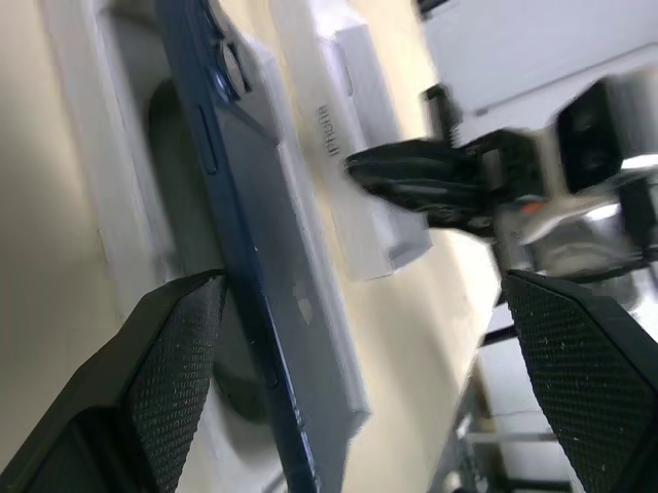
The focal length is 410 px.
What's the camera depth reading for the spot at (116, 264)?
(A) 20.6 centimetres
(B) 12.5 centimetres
(B) 12.5 centimetres
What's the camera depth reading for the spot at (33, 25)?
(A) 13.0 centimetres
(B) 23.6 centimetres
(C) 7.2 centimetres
(A) 13.0 centimetres
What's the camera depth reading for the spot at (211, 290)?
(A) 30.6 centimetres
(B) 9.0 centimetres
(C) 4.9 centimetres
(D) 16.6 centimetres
(B) 9.0 centimetres
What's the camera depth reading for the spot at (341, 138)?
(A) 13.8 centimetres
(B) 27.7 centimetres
(B) 27.7 centimetres
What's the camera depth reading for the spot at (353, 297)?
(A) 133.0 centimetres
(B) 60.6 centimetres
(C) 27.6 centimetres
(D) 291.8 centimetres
(C) 27.6 centimetres
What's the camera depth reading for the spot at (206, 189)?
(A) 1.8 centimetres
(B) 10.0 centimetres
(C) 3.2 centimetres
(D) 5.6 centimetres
(B) 10.0 centimetres
